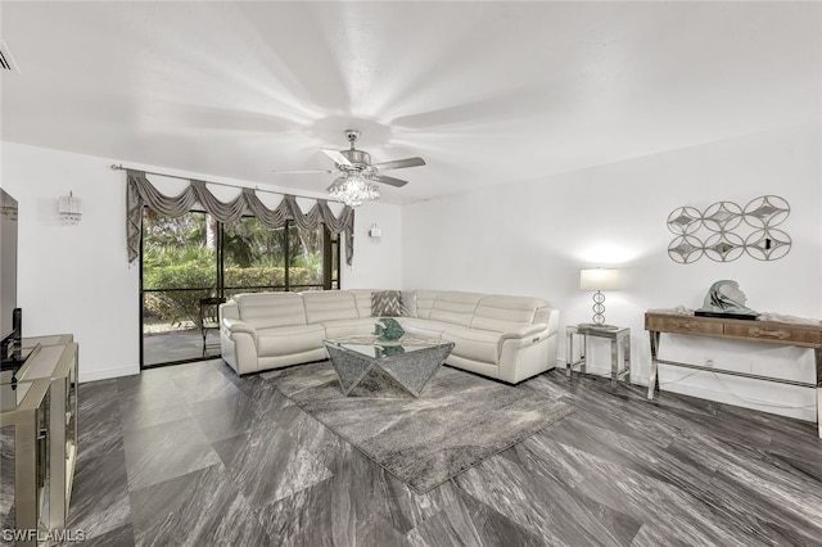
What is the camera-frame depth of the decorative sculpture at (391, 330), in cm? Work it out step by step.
Edge pixels: (373, 332), (405, 332)
Actual size across the line of sight ≈ 35.4 cm
Size in pixels = 405 − 373 = 32 px
Focal length ≈ 350 px
Depth = focal length × actual size ÷ size in pixels = 350 × 35.4 ÷ 32 = 387.2 cm
